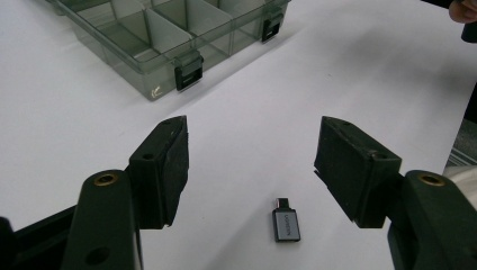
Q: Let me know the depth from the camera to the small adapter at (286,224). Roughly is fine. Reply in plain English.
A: Roughly 15 centimetres from the viewpoint.
